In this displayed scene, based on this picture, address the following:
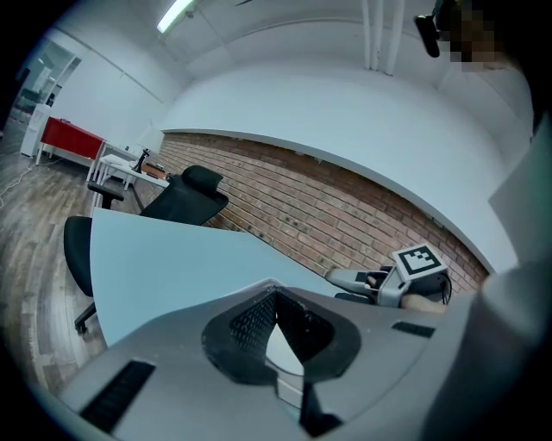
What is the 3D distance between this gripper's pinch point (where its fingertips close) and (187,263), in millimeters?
263

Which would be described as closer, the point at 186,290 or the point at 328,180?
the point at 186,290

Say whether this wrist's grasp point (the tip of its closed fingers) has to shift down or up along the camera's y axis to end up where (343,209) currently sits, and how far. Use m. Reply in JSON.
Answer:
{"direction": "up", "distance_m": 0.128}

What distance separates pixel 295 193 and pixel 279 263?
19.31 inches

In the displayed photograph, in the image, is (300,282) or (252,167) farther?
(252,167)

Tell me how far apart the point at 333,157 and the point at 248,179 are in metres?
0.65

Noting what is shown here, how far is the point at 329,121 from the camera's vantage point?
738 mm

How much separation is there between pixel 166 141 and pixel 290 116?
2490mm

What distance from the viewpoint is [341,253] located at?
72.9cm

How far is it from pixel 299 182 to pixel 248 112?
0.85 m

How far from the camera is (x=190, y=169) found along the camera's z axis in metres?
0.84

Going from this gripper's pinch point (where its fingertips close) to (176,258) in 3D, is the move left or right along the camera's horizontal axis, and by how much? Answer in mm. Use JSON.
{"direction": "left", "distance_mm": 235}

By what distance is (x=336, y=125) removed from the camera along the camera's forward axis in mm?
720

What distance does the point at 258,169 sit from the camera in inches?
39.34

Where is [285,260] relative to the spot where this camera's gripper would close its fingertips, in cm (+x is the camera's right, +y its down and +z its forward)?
(4.2, 16.8, 60.4)

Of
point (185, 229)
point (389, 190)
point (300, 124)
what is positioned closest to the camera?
point (185, 229)

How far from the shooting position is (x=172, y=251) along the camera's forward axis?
0.861ft

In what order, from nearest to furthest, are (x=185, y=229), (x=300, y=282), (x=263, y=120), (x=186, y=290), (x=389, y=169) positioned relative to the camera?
(x=186, y=290) → (x=185, y=229) → (x=300, y=282) → (x=389, y=169) → (x=263, y=120)

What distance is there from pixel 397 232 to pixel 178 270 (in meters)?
1.04

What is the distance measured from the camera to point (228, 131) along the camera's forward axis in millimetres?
1012

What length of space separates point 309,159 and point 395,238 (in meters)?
0.79

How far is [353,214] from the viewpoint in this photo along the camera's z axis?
74.3 cm

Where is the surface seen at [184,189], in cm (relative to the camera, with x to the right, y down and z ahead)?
(-68.7, -24.1, 83.0)

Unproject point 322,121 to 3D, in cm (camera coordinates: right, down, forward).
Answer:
(31.6, -70.1, 75.5)

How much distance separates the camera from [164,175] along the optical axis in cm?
104.6

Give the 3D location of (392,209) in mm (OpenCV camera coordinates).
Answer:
(733, -75, 670)

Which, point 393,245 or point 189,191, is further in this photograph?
point 189,191
